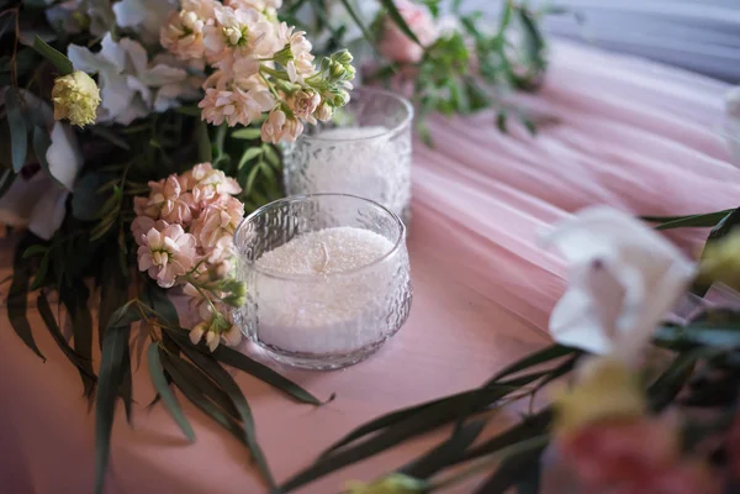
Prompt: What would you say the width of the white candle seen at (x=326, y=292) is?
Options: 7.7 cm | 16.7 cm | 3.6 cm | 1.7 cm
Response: 7.7 cm

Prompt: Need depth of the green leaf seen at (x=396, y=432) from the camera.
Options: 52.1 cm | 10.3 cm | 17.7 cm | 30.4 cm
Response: 52.1 cm

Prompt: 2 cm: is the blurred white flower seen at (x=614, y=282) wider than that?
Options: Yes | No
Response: Yes

